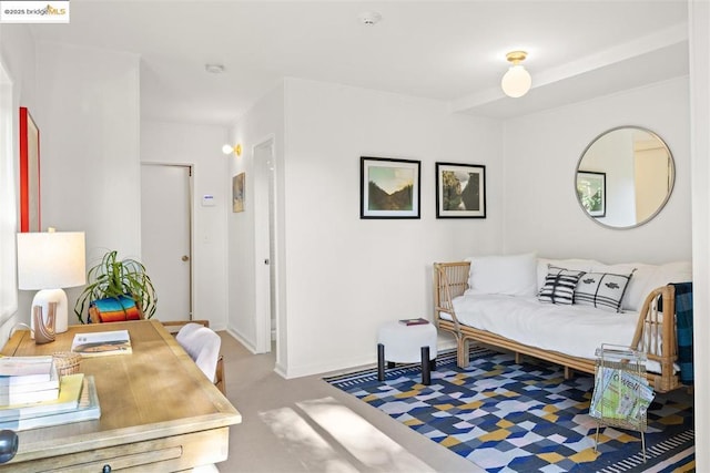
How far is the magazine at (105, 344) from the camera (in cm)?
209.4
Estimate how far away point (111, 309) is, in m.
3.068
